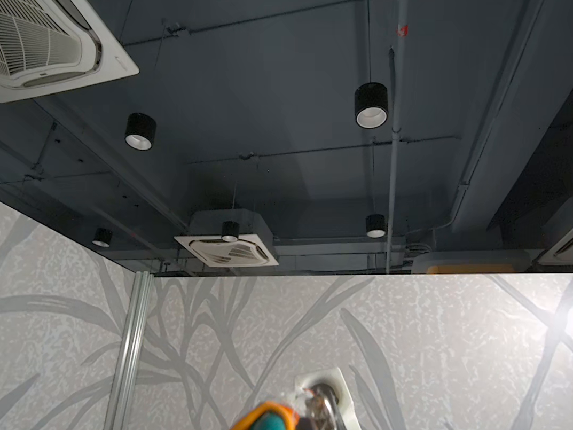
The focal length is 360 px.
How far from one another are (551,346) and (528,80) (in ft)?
6.90

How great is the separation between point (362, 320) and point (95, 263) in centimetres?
55.7

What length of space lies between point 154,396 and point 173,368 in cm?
6.6

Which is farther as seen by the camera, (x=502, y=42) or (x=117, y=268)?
(x=502, y=42)

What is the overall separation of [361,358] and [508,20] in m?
2.42

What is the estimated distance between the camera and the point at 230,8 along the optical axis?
248.9 centimetres

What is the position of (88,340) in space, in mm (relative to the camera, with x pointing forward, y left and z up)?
(696, 396, -236)

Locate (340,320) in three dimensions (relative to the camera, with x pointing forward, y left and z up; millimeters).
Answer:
(732, -110, -204)

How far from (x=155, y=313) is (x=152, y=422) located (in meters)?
0.22

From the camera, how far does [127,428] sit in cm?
73.5

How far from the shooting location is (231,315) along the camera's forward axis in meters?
0.79

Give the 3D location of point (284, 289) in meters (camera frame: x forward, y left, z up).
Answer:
(0.785, 0.005, -0.156)

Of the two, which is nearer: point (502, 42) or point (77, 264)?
point (77, 264)

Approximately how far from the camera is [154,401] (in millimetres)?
749

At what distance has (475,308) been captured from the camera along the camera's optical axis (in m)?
0.68

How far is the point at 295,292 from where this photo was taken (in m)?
0.78

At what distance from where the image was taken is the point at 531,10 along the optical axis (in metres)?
2.02

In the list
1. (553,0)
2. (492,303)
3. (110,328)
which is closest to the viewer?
(492,303)

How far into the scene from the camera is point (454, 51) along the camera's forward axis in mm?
2668

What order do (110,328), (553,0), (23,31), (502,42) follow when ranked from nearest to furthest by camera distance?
1. (110,328)
2. (23,31)
3. (553,0)
4. (502,42)

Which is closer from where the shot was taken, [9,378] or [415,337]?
[9,378]

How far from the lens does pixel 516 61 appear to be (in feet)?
7.19

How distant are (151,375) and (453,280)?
2.179 feet
